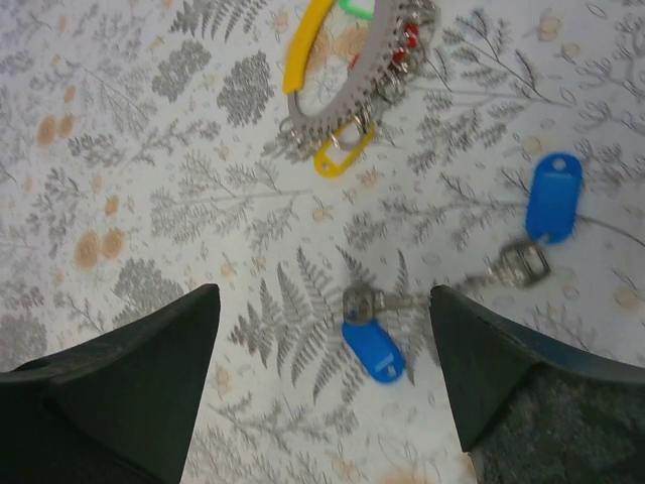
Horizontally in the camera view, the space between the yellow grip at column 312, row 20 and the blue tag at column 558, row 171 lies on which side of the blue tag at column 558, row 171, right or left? left
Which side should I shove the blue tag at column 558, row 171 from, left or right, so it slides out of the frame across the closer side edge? left
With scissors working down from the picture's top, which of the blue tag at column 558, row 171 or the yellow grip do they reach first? the yellow grip
